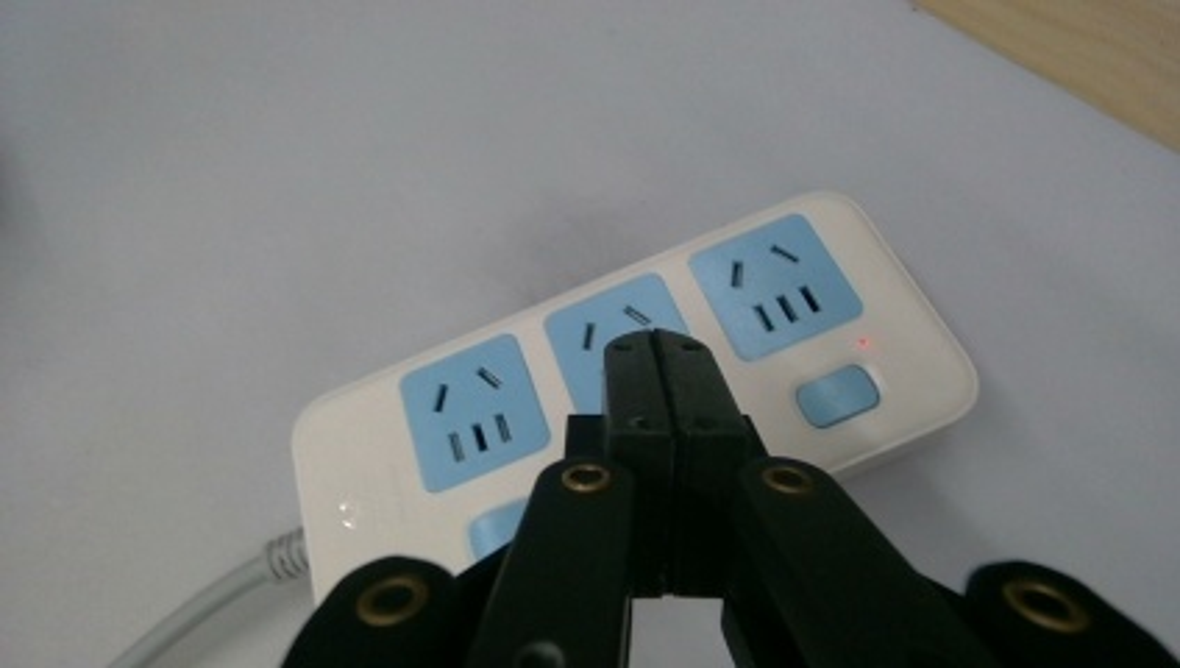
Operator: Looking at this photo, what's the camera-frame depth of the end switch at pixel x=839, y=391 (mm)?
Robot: ~144 mm.
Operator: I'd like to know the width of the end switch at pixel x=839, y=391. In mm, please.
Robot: ~12 mm.
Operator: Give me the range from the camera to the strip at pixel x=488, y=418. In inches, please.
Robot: ~6 in.
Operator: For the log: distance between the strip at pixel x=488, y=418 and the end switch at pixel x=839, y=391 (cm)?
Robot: ~9 cm.
